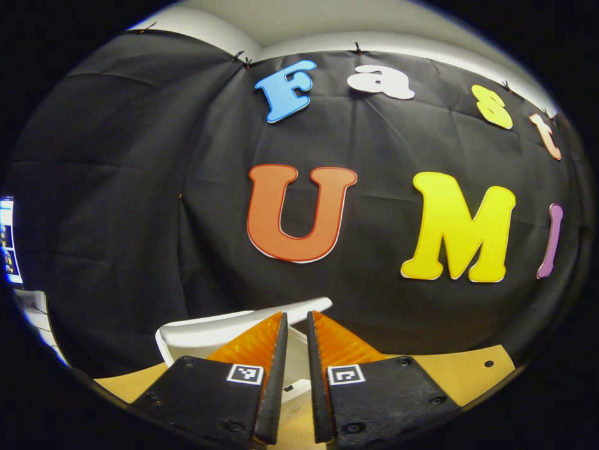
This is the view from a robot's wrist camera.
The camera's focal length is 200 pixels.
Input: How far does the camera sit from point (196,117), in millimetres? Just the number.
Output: 611
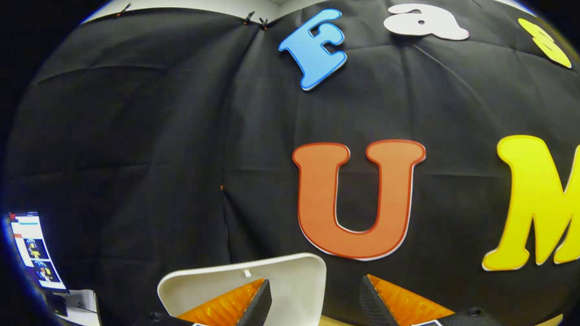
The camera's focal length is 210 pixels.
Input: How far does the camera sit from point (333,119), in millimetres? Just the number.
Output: 481
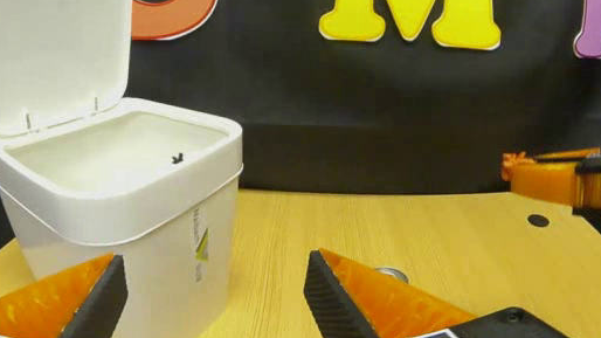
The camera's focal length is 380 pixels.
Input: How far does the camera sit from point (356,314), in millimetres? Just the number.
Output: 109
